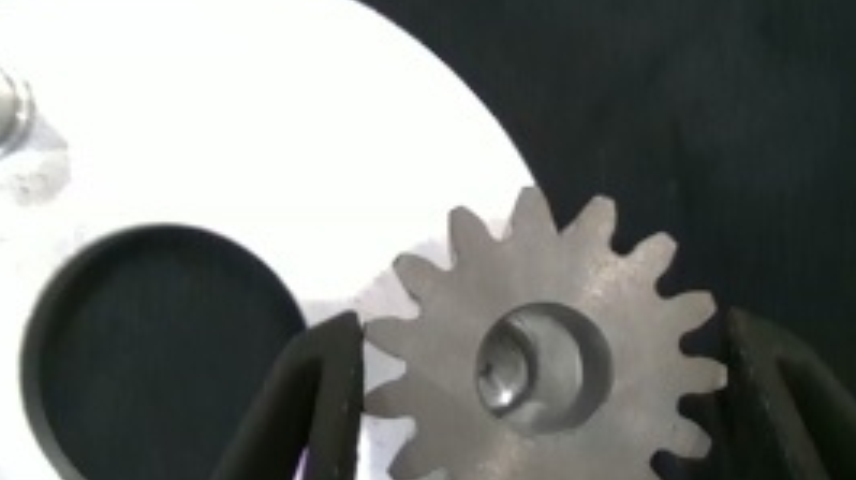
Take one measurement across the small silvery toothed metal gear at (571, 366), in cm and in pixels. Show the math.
Physical size ≈ 3.4 cm
Opposite edges: (394, 382), (693, 355)
Size in the image = sqrt((693 - 394)^2 + (382 - 355)^2) = 300 px
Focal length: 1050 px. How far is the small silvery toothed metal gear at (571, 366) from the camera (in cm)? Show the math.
Distance = focal length * physical size / size in the image = 1050 * 3.4 / 300 = 11.9 cm
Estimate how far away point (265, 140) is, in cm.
17.2
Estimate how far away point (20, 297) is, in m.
0.177
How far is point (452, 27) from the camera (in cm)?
17.5
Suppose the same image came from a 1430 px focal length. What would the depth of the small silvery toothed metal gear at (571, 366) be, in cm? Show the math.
Distance = focal length * physical size / size in the image = 1430 * 3.4 / 300 = 16.2 cm
